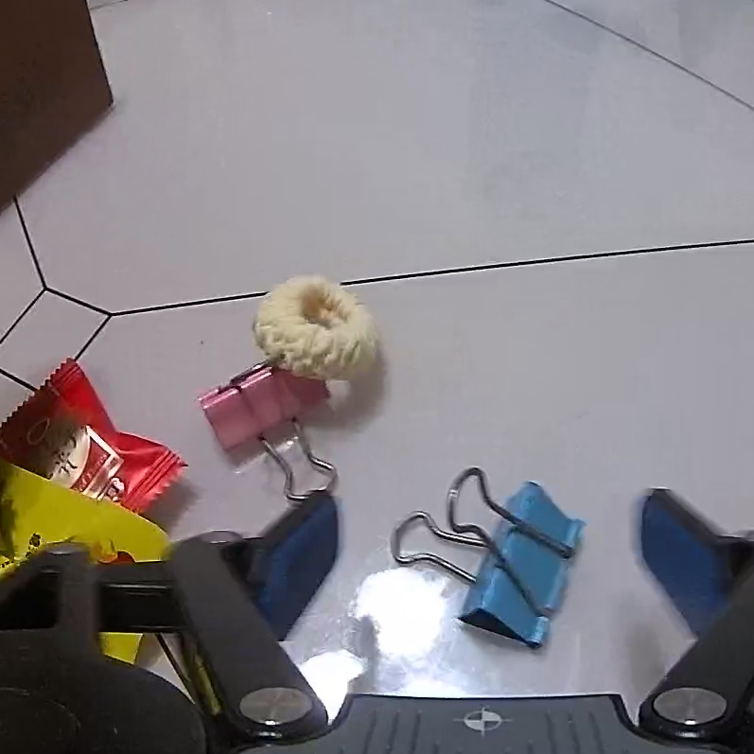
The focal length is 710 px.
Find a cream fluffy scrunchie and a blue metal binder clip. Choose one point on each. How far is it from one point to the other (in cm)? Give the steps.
Cream fluffy scrunchie: at (312, 329), depth: about 21.7 cm
Blue metal binder clip: at (512, 598), depth: about 18.7 cm
Gap across the image: about 9.7 cm
Depth gap = 21.7 - 18.7 = 3.0 cm
Straight-line distance = sqrt(gap across the image^2 + depth gap^2) = sqrt(9.7^2 + 3.0^2) = 10.2 cm
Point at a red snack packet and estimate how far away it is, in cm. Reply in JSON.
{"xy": [60, 436], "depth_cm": 20.8}
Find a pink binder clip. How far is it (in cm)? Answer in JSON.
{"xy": [265, 397], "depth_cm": 22.0}
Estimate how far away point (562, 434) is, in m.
0.234
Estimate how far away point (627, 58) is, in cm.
40.2
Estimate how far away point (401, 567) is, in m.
0.202
